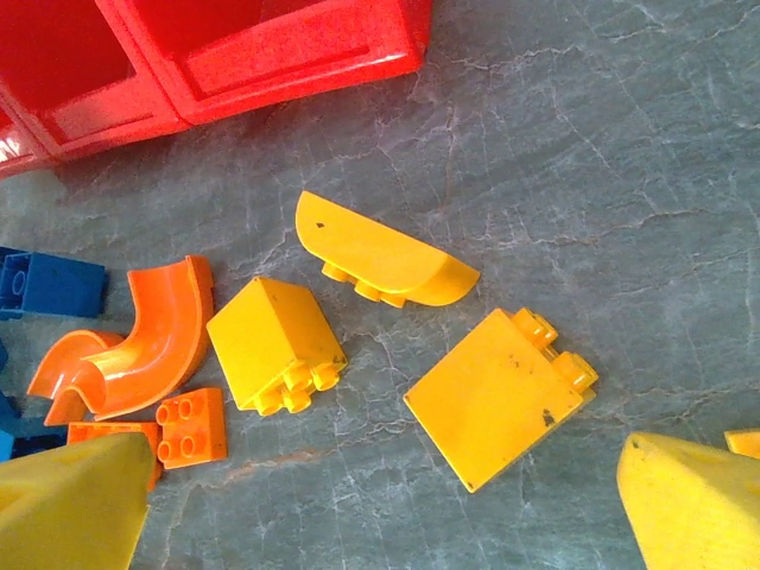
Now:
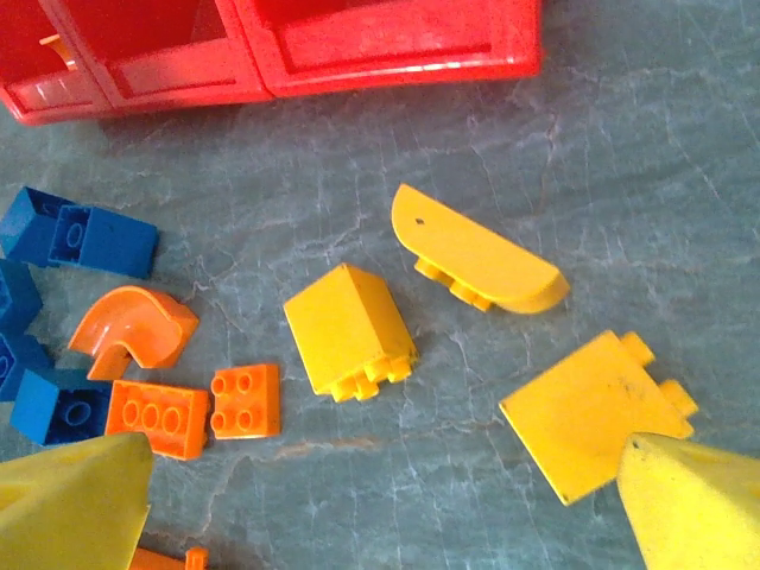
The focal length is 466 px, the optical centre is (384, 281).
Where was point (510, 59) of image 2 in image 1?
[387, 58]
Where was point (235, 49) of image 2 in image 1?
[146, 84]
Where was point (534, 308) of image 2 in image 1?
[444, 298]
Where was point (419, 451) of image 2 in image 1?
[355, 458]
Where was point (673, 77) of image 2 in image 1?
[555, 55]
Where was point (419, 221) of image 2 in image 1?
[320, 225]
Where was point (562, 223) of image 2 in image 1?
[467, 211]
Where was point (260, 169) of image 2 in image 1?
[194, 197]
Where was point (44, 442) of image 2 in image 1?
hidden
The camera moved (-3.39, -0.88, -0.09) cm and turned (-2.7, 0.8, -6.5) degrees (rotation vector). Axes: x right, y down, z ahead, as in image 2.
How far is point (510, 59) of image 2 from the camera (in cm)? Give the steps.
Match in image 1: (387, 58)
Lens distortion: small
With the camera's turn undone = (387, 58) rotated by (2.7, -0.8, 6.5) degrees = (408, 32)
Shift in x = 408 - 510 = -102 px
Pixels from centre = 408 - 384 = 24 px
Depth = (focal length × move right - pixels from centre × move ahead) / shift = (466 × (-3.39) - 24 × (-0.09)) / (-102) = (-1579.74 - (-2.16)) / (-102) = -1577.58 / (-102) = 15.5 cm
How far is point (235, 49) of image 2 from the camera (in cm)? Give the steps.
Match in image 1: (146, 84)
Lens distortion: small
With the camera's turn undone = (146, 84) rotated by (2.7, -0.8, 6.5) degrees = (158, 29)
Shift in x = 158 - 235 = -77 px
Pixels from centre = 158 - 384 = -226 px
Depth = (focal length × move right - pixels from centre × move ahead) / shift = (466 × (-3.39) - (-226) × (-0.09)) / (-77) = (-1579.74 - 20.34) / (-77) = -1600.08 / (-77) = 20.8 cm
